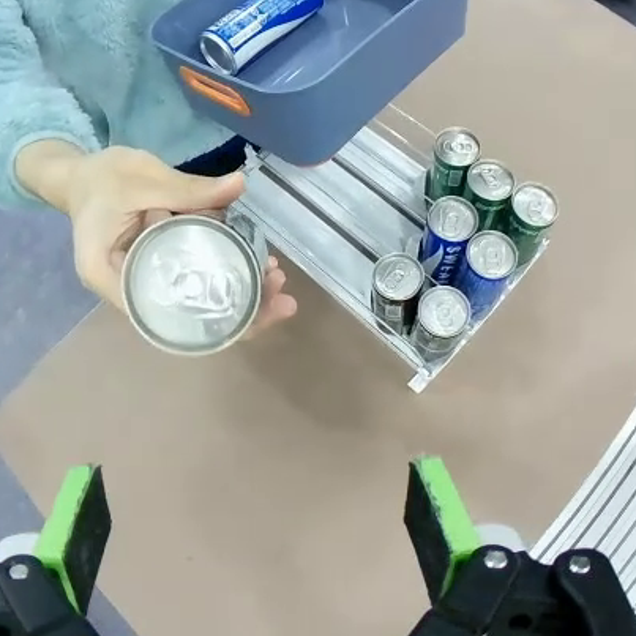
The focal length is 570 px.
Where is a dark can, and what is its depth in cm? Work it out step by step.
Position in the image: (398, 278)
Edge pixels: (372, 285), (416, 297)
Size in the image = √((416 - 372)² + (297 - 285)²) = 46 px
Real size ≈ 4.5 cm
Distance from the camera = focal length · real size / size in the image = 570 · 4.5 / 46 = 55.8 cm
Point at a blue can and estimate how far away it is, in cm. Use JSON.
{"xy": [250, 29], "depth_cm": 49.9}
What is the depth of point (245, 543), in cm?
59.5
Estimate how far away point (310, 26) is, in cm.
54.8
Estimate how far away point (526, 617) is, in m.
0.087
